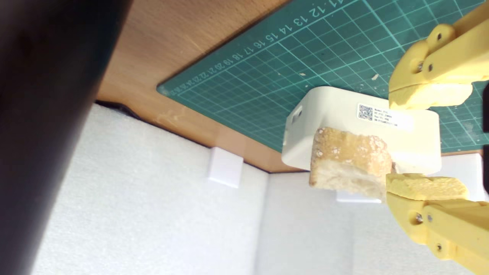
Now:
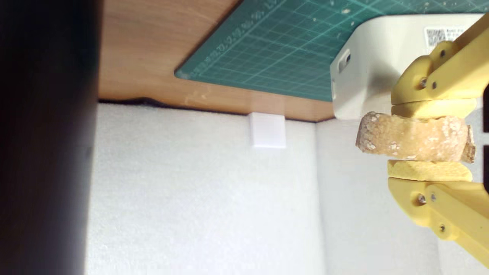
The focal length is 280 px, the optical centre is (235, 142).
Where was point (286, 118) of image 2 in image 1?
[244, 161]
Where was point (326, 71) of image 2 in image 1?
[283, 122]
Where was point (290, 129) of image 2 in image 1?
[245, 172]
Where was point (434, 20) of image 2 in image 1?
[366, 99]
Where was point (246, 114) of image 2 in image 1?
[210, 147]
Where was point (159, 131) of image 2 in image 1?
[125, 139]
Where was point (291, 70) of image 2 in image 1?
[256, 114]
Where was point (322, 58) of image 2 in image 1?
[281, 109]
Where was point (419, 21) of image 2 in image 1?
[355, 96]
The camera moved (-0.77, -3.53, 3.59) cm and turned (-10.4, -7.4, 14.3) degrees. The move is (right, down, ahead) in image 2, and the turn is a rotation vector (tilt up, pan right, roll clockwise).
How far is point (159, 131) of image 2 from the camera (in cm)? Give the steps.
Match in image 1: (125, 139)
Lens distortion: small
Without the rotation = (125, 139) rotated by (10.4, 7.4, -14.3) degrees = (160, 111)
Shift in y = 111 - 131 = -20 px
Pixels from centre = 111 - 142 = -31 px
Depth = (focal length · move down - pixels from centre · move ahead) / shift = (280 · (-3.53) - (-31) · 3.59) / (-20) = (-988.4 - (-111.29)) / (-20) = -877.11 / (-20) = 43.9 cm
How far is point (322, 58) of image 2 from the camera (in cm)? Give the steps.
Match in image 1: (281, 109)
Lens distortion: small
Without the rotation = (281, 109) rotated by (10.4, 7.4, -14.3) degrees = (305, 38)
Shift in y = 38 - 58 = -20 px
Pixels from centre = 38 - 142 = -104 px
Depth = (focal length · move down - pixels from centre · move ahead) / shift = (280 · (-3.53) - (-104) · 3.59) / (-20) = (-988.4 - (-373.36)) / (-20) = -615.04 / (-20) = 30.8 cm
